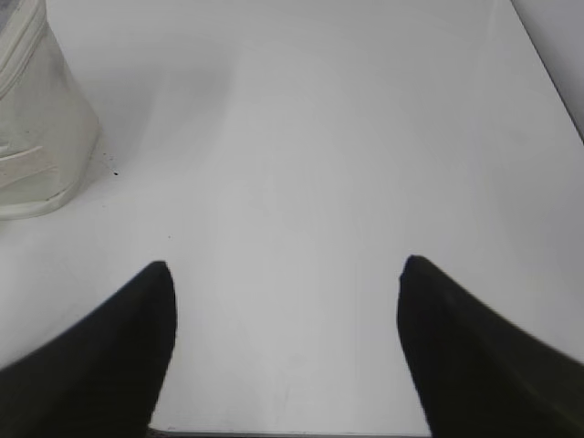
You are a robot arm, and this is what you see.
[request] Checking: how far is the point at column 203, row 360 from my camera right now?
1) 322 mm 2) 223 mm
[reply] 1
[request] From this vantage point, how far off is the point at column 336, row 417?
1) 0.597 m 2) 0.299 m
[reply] 2
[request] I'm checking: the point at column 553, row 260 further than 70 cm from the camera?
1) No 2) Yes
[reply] 1
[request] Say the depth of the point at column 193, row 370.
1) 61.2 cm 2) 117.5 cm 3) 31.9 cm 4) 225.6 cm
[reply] 3
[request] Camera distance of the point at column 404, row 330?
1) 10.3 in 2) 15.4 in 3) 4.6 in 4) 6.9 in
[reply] 3
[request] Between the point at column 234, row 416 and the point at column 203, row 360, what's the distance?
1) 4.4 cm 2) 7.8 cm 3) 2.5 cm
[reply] 1
